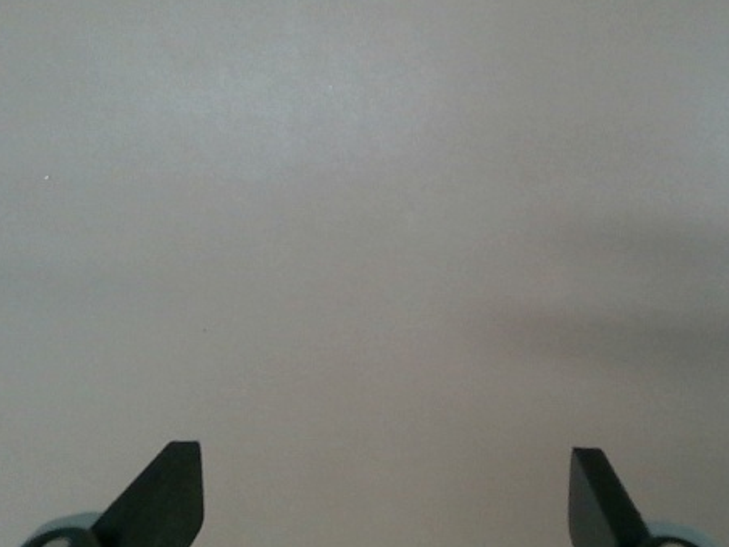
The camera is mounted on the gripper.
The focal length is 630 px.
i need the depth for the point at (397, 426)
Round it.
60 cm.
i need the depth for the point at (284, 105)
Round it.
57 cm.
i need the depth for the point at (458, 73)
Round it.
53 cm.
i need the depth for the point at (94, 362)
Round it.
65 cm.
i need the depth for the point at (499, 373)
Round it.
57 cm.
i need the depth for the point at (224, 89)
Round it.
57 cm.
